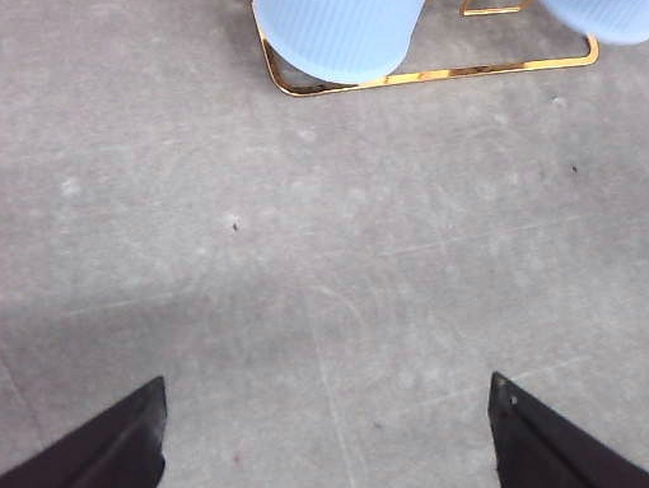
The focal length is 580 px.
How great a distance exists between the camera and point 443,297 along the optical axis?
31.4cm

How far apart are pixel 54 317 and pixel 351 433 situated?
14.8 centimetres

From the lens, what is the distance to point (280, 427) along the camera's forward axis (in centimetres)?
27.1

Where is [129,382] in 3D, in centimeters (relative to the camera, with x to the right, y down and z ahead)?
(-8.8, 6.3, 26.2)

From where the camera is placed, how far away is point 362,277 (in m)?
0.307

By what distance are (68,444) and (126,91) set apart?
25.1 centimetres

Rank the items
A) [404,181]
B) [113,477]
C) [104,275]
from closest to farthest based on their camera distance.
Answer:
[113,477], [104,275], [404,181]

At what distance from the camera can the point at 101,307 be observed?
0.887 feet

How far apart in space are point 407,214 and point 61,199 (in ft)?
0.590

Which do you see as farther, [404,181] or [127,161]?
[404,181]

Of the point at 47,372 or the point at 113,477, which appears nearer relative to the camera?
the point at 113,477

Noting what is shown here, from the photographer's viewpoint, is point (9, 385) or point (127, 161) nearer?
point (9, 385)

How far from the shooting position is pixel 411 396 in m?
0.292

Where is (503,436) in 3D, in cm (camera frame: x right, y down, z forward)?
(3.6, 3.9, 11.7)

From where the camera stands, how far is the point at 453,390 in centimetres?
29.8

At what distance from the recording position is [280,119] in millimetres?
328

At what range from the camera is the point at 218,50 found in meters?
0.332

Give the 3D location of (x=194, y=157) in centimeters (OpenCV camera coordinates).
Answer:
(-6.9, -4.6, 30.7)

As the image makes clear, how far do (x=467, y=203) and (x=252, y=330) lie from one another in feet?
0.483

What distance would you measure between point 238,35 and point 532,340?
0.241 m

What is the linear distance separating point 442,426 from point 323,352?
0.071m

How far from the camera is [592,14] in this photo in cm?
31.3

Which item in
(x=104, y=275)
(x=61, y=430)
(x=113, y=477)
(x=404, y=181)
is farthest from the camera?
(x=404, y=181)
